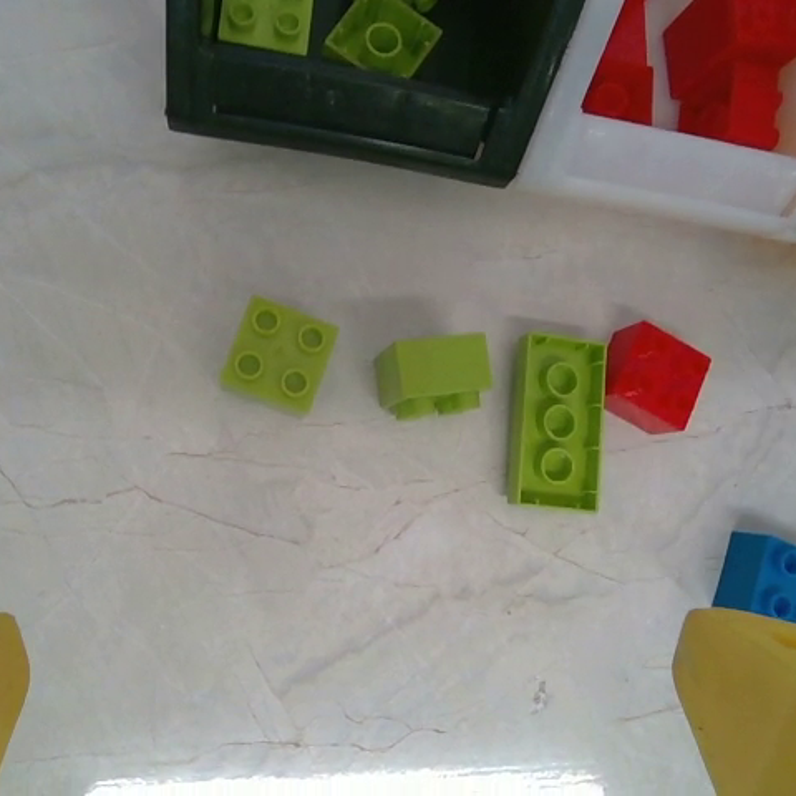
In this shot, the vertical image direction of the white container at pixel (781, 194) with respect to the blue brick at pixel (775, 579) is up.
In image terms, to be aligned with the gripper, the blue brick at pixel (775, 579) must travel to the left.
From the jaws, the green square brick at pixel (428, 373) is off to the right as seen in the photo.
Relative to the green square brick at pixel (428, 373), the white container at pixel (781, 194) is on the right in the image.
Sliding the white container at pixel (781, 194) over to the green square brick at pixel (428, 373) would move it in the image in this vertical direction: down.
